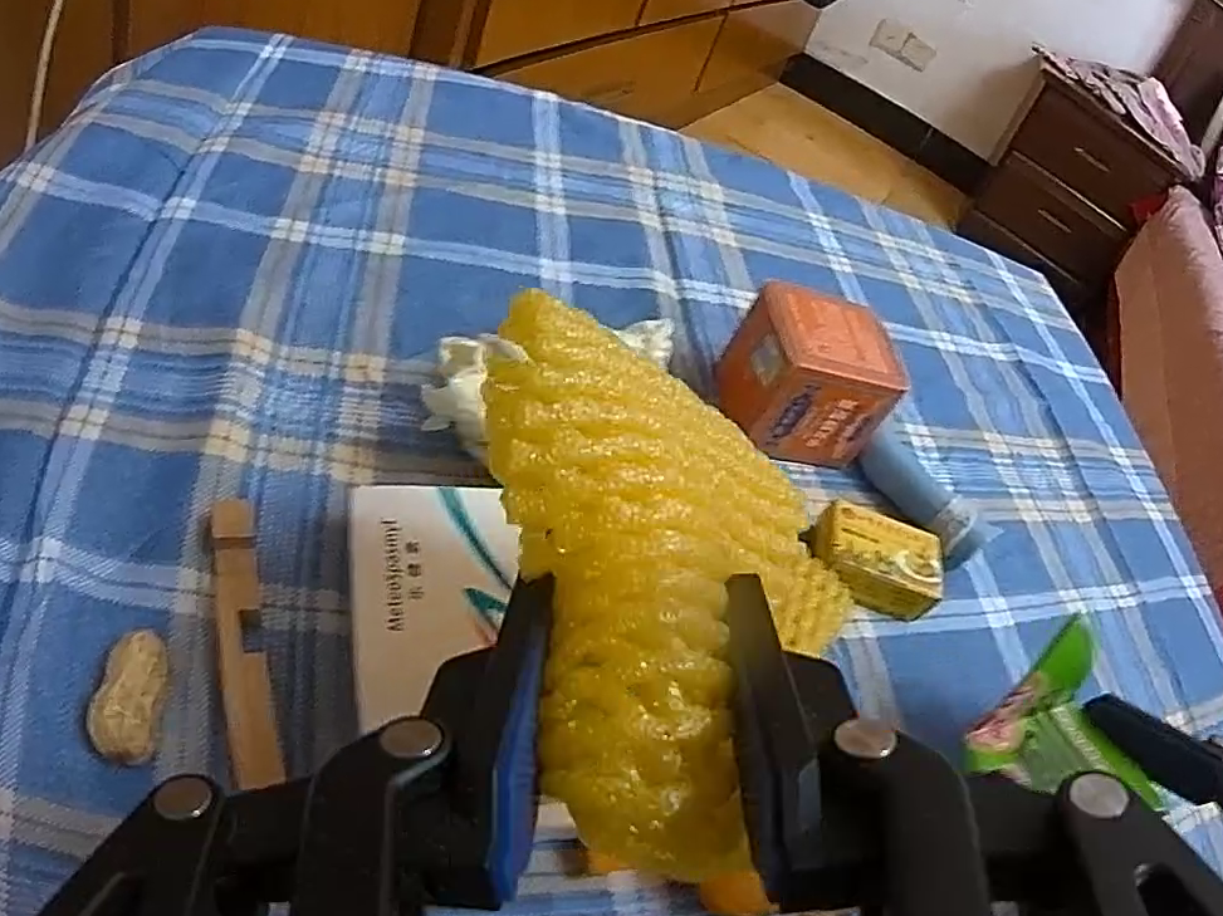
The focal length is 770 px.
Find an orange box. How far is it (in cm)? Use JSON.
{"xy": [808, 377], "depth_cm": 24.0}
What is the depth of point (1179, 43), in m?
1.562
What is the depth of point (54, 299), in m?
0.198
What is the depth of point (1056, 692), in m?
0.185
